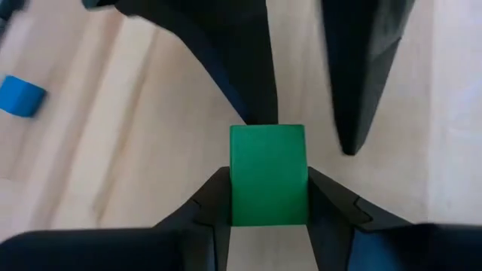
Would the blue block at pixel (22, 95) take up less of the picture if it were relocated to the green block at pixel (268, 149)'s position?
no
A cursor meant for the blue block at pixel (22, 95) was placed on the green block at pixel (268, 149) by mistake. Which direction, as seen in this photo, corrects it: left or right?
left
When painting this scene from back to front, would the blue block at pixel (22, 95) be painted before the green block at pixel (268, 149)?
yes
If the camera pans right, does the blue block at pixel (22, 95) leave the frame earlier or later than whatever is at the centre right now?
earlier
